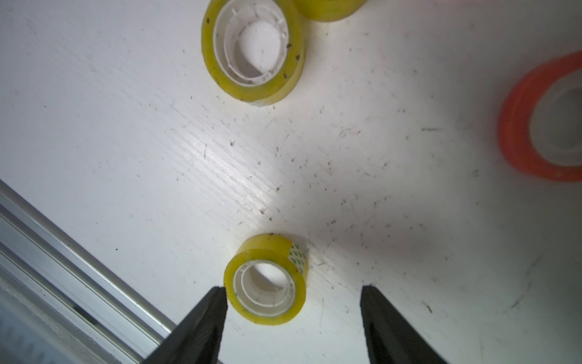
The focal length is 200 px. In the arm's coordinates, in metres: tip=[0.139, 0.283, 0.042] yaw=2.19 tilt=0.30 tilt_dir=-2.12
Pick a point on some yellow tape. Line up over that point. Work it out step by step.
Yellow tape: at (263, 94)
Going straight down, the gripper lands at: (296, 272)
Offset right in the image ≈ -0.016 m
Offset up in the image ≈ 0.086 m
Image right, in the arm's axes = (cos(yaw), sin(yaw)) = (cos(2.19), sin(2.19)) = (-0.580, 0.814)
Image up, in the arm's axes = (-sin(yaw), cos(yaw)) = (-0.814, -0.580)
Move = offset right · image right + offset up · image up = -0.016 · (-0.580, 0.814) + 0.086 · (-0.814, -0.580) = (-0.061, -0.063) m
New position = tip + move = (0.139, 0.283) + (-0.061, -0.063) = (0.078, 0.220) m
Distance to move = √((-0.061)² + (-0.063)²) = 0.088 m
Lined up before moving (within 0.02 m)? 0.088 ≥ 0.02, so no
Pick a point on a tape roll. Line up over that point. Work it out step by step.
Tape roll: at (265, 272)
Going straight down, the gripper lands at: (296, 272)
Offset right in the image ≈ -0.022 m
Offset up in the image ≈ -0.014 m
Image right, in the arm's axes = (cos(yaw), sin(yaw)) = (cos(2.19), sin(2.19)) = (-0.580, 0.814)
Image up, in the arm's axes = (-sin(yaw), cos(yaw)) = (-0.814, -0.580)
Move = offset right · image right + offset up · image up = -0.022 · (-0.580, 0.814) + (-0.014) · (-0.814, -0.580) = (0.024, -0.010) m
New position = tip + move = (0.139, 0.283) + (0.024, -0.010) = (0.163, 0.273) m
Distance to move = √(0.024² + (-0.010)²) = 0.026 m
Lined up before moving (within 0.02 m)? 0.026 ≥ 0.02, so no
